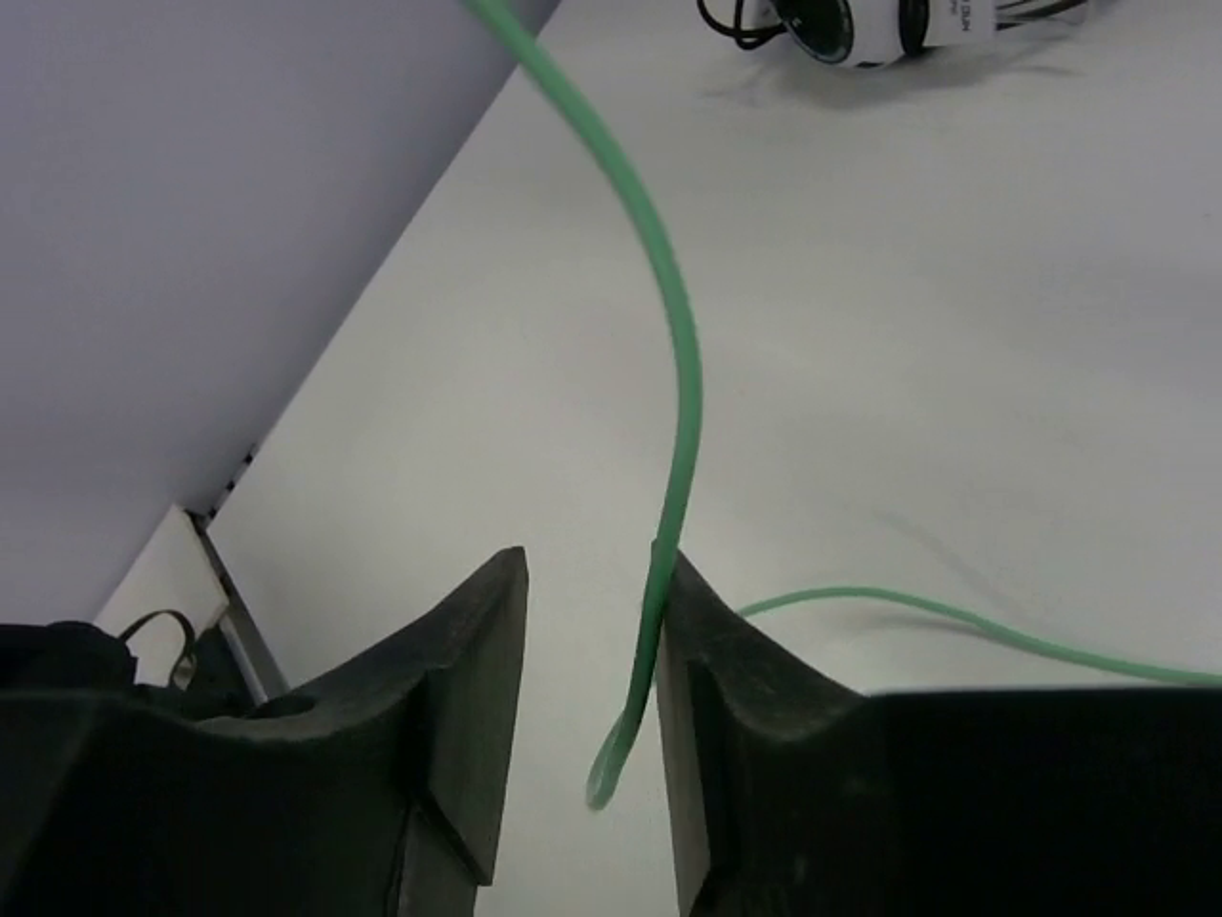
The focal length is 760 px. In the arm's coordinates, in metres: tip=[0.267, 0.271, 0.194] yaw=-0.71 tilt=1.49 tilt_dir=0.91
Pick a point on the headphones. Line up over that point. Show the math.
Headphones: at (842, 33)
Spot straight below the gripper: (877, 738)
Offset right in the picture ~ 0.070 m (measured in the arm's xy plane; from this camera angle, the point appears left of the landing spot)
Offset up in the picture ~ 0.305 m
Picture right, in the arm's axes = (cos(yaw), sin(yaw)) = (cos(-0.71), sin(-0.71)) = (0.758, -0.652)
Picture up, in the arm's axes = (-sin(yaw), cos(yaw)) = (0.652, 0.758)
Move = offset right * picture right + offset up * picture up = 0.070 * (0.758, -0.652) + 0.305 * (0.652, 0.758) = (0.252, 0.186) m
New position = tip + move = (0.267, 0.271) + (0.252, 0.186) = (0.519, 0.457) m
Distance to move = sqrt(0.252**2 + 0.186**2) = 0.313 m
Lined up before moving (within 0.02 m)? 0.313 >= 0.02, so no
